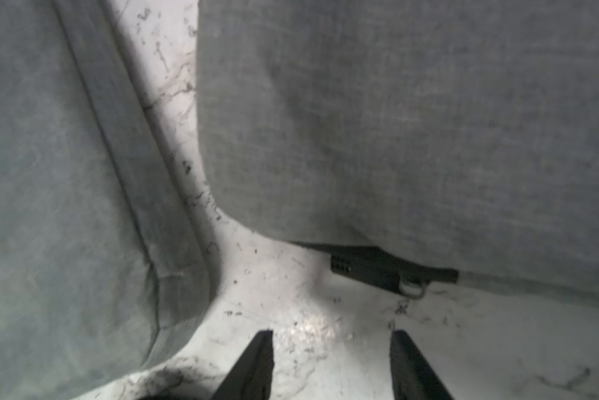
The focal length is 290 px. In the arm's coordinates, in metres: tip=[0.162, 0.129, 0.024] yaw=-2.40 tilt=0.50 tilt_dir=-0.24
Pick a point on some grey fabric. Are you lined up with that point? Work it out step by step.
Grey fabric: pixel (482, 104)
Where the gripper would land: (352, 328)
Gap right in the image: about 0.040 m
Gap up in the image: about 0.073 m
Image right, in the arm's axes = (cos(yaw), sin(yaw)) = (cos(-2.40), sin(-2.40)) = (-0.737, -0.675)
Image up, in the arm's axes = (-sin(yaw), cos(yaw)) = (0.675, -0.737)
Move = gap right * image right + gap up * image up = 0.040 * (-0.737, -0.675) + 0.073 * (0.675, -0.737) = (0.020, -0.081) m
Target = tip + move = (0.162, 0.129) + (0.020, -0.081) = (0.182, 0.048) m
Distance to move = sqrt(0.020^2 + (-0.081)^2) = 0.083 m
Lined up (within 0.02 m)? 0.083 >= 0.02, so no
